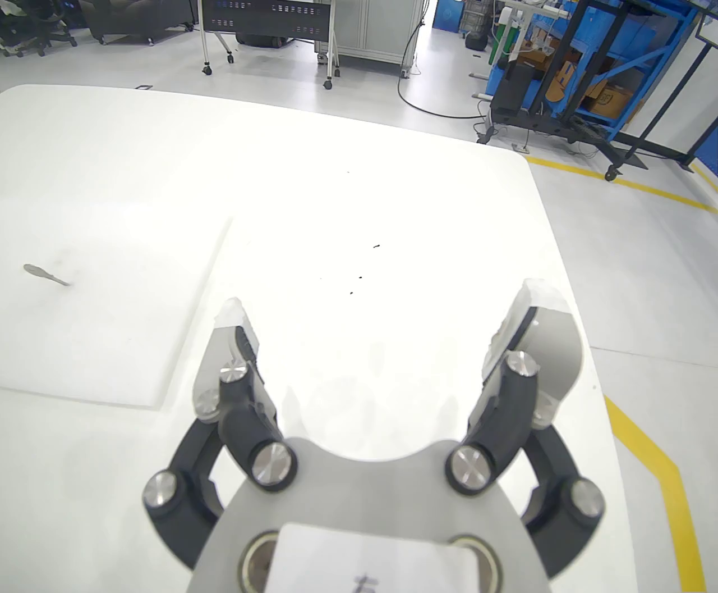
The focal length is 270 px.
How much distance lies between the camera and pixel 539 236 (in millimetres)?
315

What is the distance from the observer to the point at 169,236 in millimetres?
256

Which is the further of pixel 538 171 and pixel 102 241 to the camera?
pixel 538 171

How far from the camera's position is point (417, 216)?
312mm

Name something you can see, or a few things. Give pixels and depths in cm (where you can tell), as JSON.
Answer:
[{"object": "thin white mat", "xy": [111, 314], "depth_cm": 20.5}, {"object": "small metal key", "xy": [45, 274]}]

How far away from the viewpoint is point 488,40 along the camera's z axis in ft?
12.595

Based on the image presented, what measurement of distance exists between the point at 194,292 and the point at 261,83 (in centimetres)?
268.0

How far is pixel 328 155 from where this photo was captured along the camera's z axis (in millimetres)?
366

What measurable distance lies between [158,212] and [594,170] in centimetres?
248.4

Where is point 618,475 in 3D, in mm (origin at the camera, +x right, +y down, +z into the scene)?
(186, 144, 181)

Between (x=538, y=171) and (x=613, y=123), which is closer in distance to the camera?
(x=538, y=171)

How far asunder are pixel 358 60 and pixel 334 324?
11.525 feet

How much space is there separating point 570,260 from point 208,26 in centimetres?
316.5

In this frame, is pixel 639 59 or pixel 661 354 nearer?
pixel 661 354

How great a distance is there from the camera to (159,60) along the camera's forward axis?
239.0 cm

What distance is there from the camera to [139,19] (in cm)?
241.5

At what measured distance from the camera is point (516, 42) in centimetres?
210.6

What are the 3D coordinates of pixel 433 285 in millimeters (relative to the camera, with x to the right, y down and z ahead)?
(66, 3, 259)
